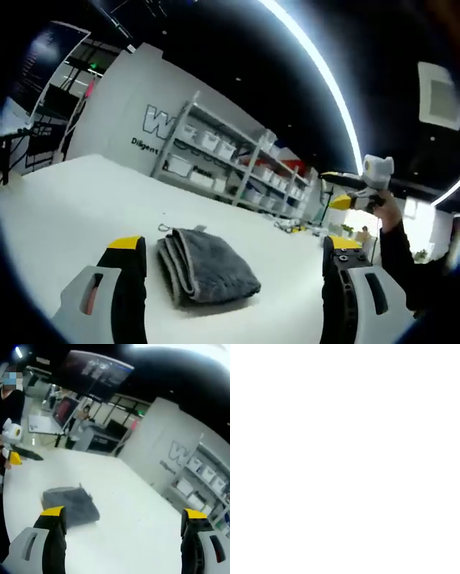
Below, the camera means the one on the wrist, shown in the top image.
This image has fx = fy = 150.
[request] Length of the straight line joining the grey towel at (204, 265) and the spot at pixel (311, 180) (m)?
[reply] 5.57
[request] Which of the two, the spot at pixel (226, 210) or the grey towel at (204, 265), is further from the camera?
[reply] spot at pixel (226, 210)
[request] What's the camera's distance to the spot at pixel (160, 143) (m)?
[reply] 2.54
